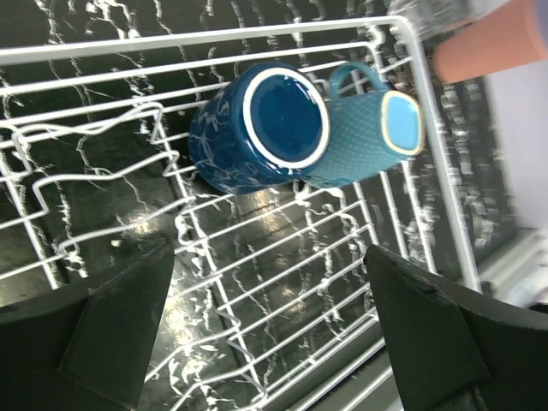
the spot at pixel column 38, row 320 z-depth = 6.2cm
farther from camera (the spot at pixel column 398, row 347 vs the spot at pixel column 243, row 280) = the spot at pixel column 243, row 280
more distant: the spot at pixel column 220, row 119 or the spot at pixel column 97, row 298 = the spot at pixel column 220, row 119
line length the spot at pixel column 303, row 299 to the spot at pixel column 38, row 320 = 31.6cm
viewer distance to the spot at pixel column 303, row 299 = 36.0cm
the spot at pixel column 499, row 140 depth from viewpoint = 58.6cm
